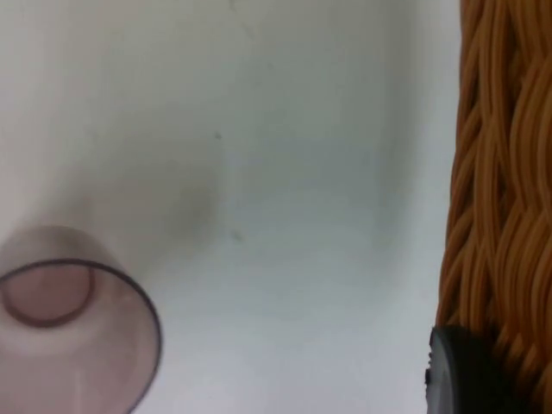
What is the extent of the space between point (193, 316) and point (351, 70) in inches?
6.84

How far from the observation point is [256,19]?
0.964 ft

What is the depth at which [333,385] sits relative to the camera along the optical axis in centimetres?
35.3

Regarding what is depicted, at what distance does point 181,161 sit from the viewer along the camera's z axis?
11.31 inches

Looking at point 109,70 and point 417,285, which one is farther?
point 417,285

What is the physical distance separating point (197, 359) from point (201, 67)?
0.540 feet

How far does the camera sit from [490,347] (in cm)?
10.8

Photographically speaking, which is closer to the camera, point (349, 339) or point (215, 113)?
point (215, 113)

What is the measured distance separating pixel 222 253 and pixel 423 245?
0.478 feet

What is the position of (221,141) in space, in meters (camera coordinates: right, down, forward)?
(-0.032, -0.042, 0.295)

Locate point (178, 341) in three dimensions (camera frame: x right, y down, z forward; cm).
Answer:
(-5.8, 7.1, 30.2)

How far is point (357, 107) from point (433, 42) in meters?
0.07

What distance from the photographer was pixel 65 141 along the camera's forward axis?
0.861 feet

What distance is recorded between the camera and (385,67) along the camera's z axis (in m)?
0.33

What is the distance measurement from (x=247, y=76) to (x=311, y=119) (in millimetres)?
47

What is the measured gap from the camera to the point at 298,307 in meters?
0.33

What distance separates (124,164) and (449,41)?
0.734ft

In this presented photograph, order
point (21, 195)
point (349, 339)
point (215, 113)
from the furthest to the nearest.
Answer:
point (349, 339) → point (215, 113) → point (21, 195)

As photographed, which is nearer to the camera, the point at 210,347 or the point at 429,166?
the point at 210,347

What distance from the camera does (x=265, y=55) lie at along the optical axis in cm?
29.9

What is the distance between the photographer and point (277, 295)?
1.064 ft

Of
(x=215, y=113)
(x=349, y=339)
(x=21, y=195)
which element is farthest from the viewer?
(x=349, y=339)

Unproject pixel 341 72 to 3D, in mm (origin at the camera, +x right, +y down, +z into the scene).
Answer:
(37, -87, 319)
